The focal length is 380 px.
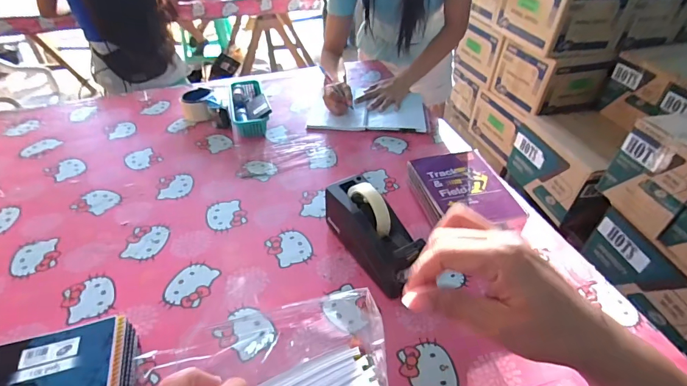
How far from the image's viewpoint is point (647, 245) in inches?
49.59

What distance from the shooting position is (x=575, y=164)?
1553 millimetres

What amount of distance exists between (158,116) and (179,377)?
955mm

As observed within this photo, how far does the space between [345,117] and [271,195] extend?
1.105 ft

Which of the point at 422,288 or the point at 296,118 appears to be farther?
the point at 296,118

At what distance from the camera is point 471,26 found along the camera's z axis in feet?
6.796

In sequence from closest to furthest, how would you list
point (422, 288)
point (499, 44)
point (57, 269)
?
point (422, 288)
point (57, 269)
point (499, 44)

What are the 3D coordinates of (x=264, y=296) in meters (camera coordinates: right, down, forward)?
(-0.126, 0.163, 0.607)

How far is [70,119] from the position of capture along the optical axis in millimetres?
1004

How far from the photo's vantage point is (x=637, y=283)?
1.308m

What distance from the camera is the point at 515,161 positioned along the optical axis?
190.9 centimetres

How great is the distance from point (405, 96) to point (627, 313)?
0.728m

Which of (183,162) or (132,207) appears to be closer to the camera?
(132,207)

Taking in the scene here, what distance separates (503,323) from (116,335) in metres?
0.486

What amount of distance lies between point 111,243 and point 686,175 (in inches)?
57.78

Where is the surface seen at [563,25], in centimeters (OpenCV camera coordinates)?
(90.4, -68.9, 157.6)

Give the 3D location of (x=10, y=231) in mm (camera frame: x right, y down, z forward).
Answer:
(-614, 71, 709)

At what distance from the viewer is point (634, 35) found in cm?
170.3

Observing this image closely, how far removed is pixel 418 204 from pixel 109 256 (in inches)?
22.27

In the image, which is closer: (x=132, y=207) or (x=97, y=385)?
(x=97, y=385)

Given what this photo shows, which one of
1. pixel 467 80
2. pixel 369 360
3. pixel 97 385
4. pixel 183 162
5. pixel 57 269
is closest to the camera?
pixel 369 360

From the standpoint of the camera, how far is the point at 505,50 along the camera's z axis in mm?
1904

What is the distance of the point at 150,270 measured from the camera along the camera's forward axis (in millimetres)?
643
